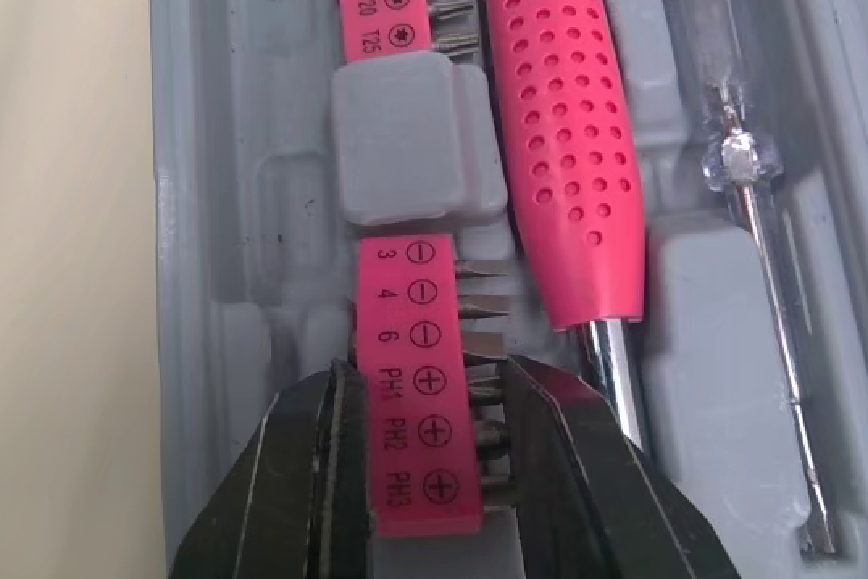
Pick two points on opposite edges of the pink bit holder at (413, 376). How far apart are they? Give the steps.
Real size ≈ 4.7 cm
Opposite edges: (398, 236), (431, 536)
Apparent size = sqrt((431 - 398)^2 + (536 - 236)^2) = 302 px
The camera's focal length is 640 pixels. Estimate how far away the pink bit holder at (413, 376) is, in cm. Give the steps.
Distance = focal length * real size / apparent size = 640 * 4.7 / 302 = 10.0 cm
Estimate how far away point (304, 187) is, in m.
0.118
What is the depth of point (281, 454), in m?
0.070
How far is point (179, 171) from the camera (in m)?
0.119
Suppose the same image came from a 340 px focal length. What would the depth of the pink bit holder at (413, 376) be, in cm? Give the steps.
Distance = focal length * real size / apparent size = 340 * 4.7 / 302 = 5.3 cm
